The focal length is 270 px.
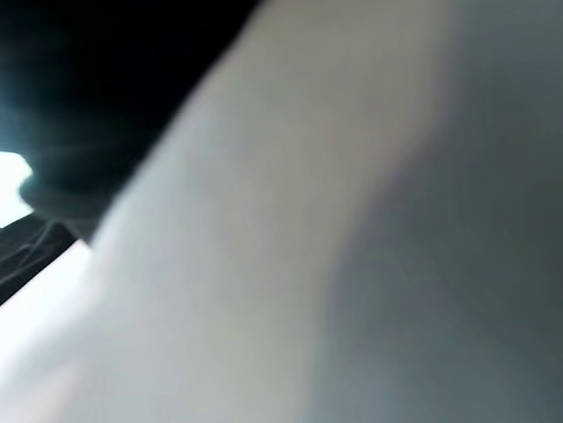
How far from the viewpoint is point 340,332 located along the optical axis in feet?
0.476

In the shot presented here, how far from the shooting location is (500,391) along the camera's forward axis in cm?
12.6

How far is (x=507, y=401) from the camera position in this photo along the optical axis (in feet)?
0.410

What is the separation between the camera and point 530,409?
0.400ft

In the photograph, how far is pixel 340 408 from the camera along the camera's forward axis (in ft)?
0.463

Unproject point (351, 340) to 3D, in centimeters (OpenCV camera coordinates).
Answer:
(4.2, 6.4, 14.4)

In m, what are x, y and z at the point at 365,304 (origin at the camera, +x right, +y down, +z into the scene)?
(0.049, 0.045, 0.144)

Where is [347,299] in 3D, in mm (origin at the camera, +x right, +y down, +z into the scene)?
(40, 42, 146)

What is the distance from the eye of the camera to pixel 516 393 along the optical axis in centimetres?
12.4

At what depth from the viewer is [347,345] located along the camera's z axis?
0.144m

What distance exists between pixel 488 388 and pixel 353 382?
64 mm

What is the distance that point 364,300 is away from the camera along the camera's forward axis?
14.4cm

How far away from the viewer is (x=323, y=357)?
0.146 m
